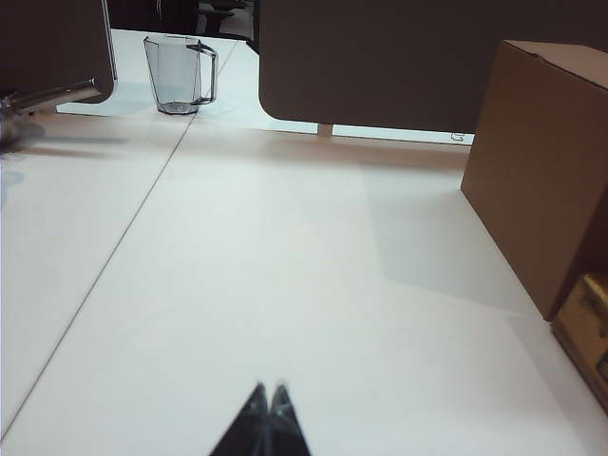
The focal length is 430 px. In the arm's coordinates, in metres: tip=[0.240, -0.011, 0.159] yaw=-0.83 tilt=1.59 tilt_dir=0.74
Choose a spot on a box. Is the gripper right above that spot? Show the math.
Box: pixel (541, 171)
Going straight down, the gripper lands: below the image
Error right in the image ≈ 0.201 m
Error up in the image ≈ 0.276 m
Image right, in the arm's axes = (cos(yaw), sin(yaw)) = (cos(-0.83), sin(-0.83)) = (0.675, -0.738)
Image up, in the arm's axes = (-sin(yaw), cos(yaw)) = (0.738, 0.675)
Move = error right × image right + error up × image up = 0.201 × (0.675, -0.738) + 0.276 × (0.738, 0.675) = (0.339, 0.038) m
New position = tip + move = (0.240, -0.011) + (0.339, 0.038) = (0.579, 0.027) m
Length of the move = √(0.339² + 0.038²) = 0.341 m
Lined up (within 0.02 m)? 0.341 ≥ 0.02, so no
